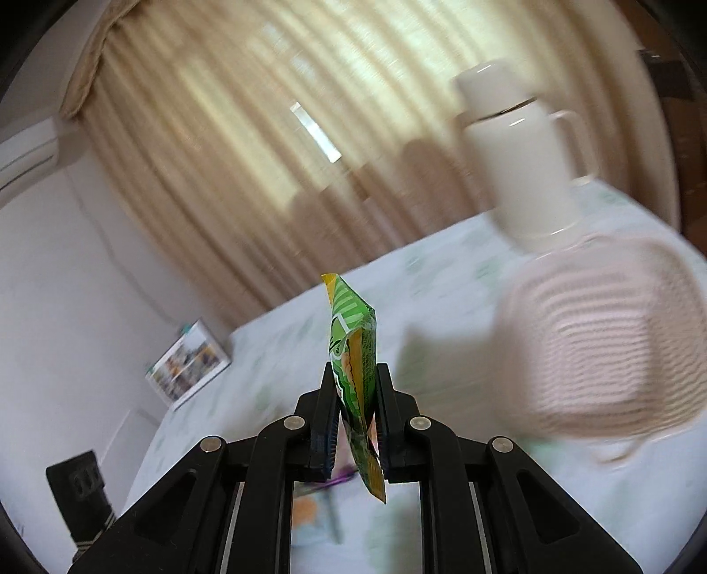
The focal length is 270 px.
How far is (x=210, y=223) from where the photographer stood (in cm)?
101.4

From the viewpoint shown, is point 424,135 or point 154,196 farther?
point 154,196

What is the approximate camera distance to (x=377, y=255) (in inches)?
38.18

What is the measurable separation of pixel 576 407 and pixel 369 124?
82.0 cm

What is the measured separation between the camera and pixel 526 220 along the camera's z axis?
0.28 metres

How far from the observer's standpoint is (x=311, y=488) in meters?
0.23

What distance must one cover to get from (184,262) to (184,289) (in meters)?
0.17

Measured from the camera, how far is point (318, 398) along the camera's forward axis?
0.09 m

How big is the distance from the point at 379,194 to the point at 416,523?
2.930ft

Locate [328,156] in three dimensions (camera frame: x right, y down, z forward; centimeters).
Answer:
(-8.5, -46.3, 79.2)

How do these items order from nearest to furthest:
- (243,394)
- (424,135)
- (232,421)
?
(232,421), (243,394), (424,135)

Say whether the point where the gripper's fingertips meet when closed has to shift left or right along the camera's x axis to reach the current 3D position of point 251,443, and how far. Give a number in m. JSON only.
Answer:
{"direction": "left", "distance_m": 0.033}

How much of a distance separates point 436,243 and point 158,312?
1.34 m

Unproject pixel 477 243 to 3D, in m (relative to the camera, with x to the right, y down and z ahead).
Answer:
(0.197, -0.090, 0.398)

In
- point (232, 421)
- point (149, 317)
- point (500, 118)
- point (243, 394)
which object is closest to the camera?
point (500, 118)

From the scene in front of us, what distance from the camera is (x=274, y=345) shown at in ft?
1.84

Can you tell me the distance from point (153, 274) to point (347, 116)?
3.977 feet

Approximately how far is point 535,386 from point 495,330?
3.37 inches

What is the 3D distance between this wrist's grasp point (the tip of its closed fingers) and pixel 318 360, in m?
0.30

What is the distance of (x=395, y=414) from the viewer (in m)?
0.08

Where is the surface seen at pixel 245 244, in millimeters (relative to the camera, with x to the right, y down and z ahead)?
(-453, -229, 1056)

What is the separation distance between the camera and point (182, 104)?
0.70m

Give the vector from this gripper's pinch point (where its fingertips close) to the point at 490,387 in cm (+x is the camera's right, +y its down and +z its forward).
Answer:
(12.2, 4.3, 8.7)

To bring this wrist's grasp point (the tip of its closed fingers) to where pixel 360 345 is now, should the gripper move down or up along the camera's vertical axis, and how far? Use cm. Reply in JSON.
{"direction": "up", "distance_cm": 2.0}

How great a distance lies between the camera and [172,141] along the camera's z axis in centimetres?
79.4

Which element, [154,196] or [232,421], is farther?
[154,196]

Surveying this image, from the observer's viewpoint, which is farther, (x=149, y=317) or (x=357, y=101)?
(x=149, y=317)
